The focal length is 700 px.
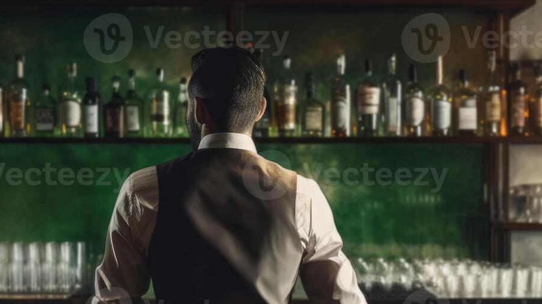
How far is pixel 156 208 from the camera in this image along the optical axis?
4.57ft

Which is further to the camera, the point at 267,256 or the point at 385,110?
the point at 385,110

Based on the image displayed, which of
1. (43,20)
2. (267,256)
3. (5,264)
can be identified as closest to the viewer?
(267,256)

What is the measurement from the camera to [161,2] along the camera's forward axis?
2845 millimetres

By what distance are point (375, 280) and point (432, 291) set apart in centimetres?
21

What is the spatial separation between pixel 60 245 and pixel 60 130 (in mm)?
545

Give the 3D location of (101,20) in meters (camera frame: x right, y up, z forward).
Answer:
(-0.75, 0.58, 3.13)

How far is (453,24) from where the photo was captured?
322 cm

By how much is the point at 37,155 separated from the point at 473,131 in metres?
1.89

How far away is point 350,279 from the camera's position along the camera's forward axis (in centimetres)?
143

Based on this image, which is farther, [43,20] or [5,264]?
[43,20]

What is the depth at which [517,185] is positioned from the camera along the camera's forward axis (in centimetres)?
323

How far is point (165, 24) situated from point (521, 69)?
160cm

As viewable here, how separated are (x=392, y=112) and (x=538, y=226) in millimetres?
753

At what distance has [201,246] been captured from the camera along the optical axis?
137 cm

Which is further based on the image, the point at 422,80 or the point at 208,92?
the point at 422,80

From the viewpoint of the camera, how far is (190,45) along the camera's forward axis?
316 cm

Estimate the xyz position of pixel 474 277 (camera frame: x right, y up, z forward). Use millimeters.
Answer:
(758, -471, 2649)

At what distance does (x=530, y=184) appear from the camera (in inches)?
126

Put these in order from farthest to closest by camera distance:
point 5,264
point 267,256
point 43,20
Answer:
point 43,20
point 5,264
point 267,256

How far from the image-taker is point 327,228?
4.69 feet

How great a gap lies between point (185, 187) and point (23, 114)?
1.75 meters

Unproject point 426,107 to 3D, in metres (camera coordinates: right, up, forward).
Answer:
(0.67, 0.19, 3.09)
